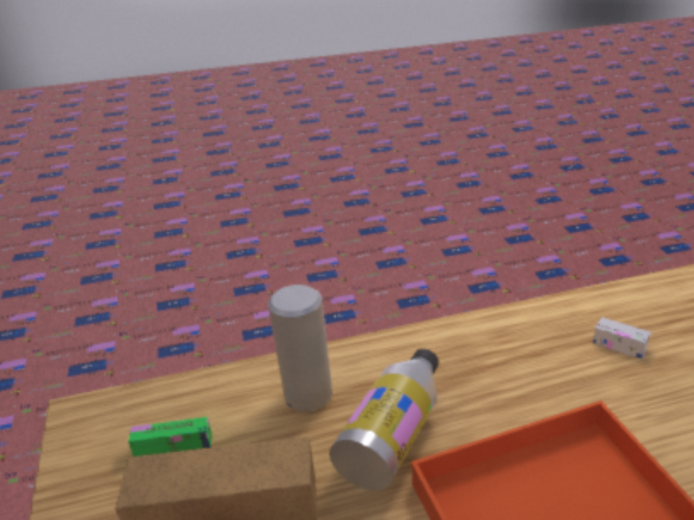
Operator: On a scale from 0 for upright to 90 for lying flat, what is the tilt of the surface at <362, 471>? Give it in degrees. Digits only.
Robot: 0
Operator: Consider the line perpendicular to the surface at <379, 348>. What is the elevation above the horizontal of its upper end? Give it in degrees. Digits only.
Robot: 90
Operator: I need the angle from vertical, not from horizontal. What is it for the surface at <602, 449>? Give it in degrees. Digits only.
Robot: 89
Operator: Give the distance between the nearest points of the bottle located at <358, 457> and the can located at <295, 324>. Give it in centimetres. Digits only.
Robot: 5.2
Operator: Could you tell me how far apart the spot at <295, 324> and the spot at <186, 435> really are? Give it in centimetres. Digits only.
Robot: 15.7
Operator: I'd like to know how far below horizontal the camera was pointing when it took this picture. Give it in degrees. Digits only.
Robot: 32
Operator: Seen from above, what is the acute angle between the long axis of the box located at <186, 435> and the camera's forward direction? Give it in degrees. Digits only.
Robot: 87
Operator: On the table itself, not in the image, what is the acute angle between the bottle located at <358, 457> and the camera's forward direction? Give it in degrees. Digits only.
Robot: 30
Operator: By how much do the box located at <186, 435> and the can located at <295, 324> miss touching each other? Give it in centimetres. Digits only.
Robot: 8.1
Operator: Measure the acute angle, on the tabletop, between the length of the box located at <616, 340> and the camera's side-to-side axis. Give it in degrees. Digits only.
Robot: 36
